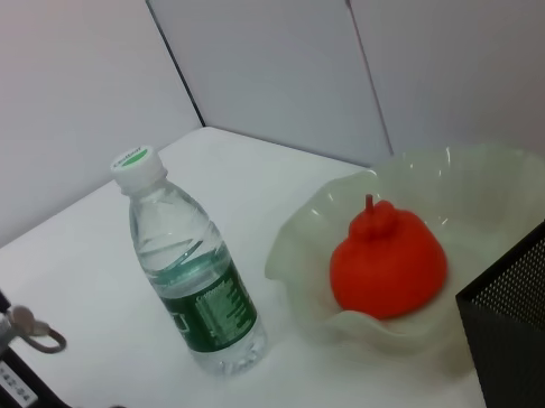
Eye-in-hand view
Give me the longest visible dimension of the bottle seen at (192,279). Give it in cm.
18
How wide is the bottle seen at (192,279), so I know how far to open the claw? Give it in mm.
57
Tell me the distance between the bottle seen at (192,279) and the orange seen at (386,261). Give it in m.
0.13
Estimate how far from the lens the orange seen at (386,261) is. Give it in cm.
47
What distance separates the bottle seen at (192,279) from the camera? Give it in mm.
457
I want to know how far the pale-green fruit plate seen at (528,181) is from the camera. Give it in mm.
483
